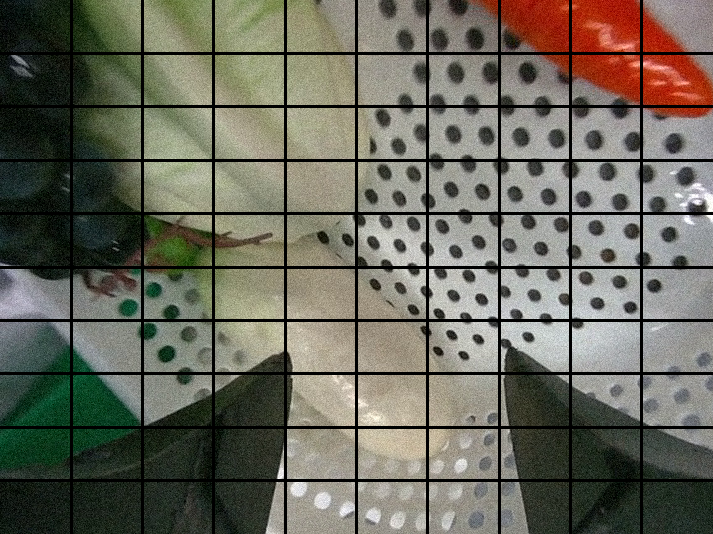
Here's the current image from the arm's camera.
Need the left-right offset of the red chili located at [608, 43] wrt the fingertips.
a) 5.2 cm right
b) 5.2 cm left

a

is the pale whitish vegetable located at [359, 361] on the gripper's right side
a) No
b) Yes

a

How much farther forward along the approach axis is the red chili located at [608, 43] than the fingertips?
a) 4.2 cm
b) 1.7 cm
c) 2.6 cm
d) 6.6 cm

a

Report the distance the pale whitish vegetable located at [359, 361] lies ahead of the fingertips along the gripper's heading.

1.9 cm

